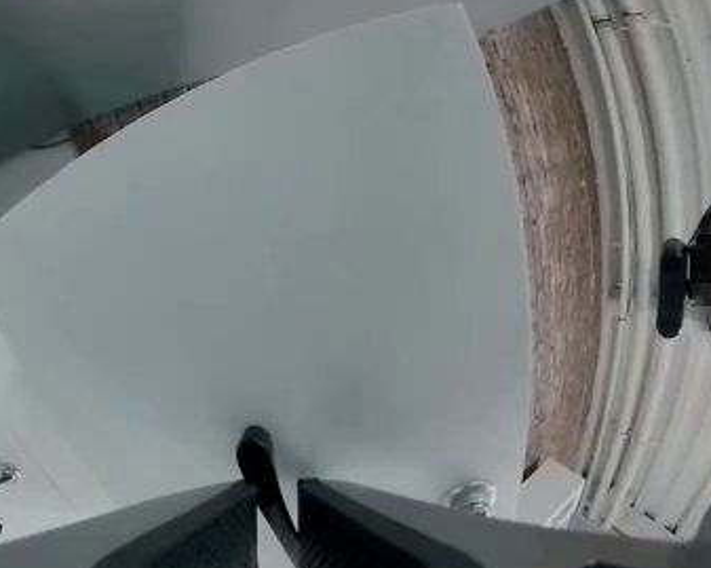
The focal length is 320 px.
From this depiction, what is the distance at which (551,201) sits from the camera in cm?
139.7

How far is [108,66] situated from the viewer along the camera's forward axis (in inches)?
14.65

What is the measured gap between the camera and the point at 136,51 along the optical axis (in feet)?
1.24

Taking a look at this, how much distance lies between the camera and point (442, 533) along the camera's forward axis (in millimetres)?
63

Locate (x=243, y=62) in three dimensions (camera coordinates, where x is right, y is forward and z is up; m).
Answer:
(-0.212, 0.608, 0.491)

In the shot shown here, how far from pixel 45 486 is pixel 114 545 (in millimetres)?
288

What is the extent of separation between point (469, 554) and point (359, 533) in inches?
1.10

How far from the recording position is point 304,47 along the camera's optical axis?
72 mm

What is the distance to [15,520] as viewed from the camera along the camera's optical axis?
0.480 feet

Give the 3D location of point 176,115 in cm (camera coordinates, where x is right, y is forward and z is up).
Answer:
(-4.3, 6.9, 4.5)

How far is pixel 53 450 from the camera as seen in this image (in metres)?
0.17

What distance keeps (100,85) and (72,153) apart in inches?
8.45

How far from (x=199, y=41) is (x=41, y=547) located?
664mm

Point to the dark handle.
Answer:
[258, 469]

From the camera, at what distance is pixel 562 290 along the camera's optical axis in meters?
1.53
